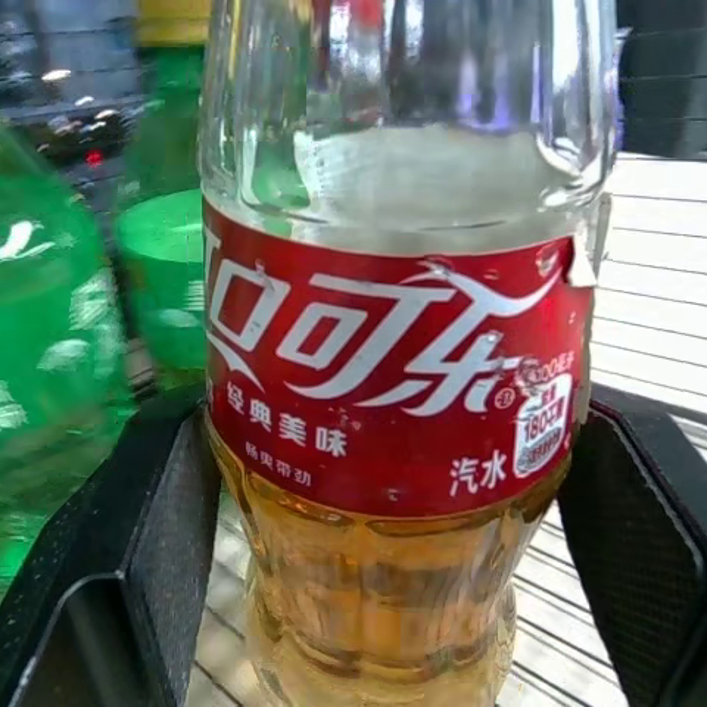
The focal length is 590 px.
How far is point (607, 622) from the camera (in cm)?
7.6
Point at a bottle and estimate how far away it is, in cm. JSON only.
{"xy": [367, 265], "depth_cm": 5.8}
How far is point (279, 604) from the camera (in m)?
0.09
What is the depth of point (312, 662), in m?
0.09
